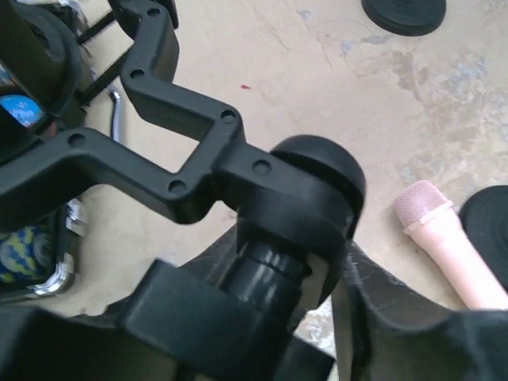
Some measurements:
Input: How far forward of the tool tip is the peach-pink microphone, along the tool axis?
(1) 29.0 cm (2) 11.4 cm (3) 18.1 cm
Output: (2)
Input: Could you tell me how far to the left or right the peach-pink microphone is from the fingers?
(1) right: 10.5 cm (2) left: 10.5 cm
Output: (1)
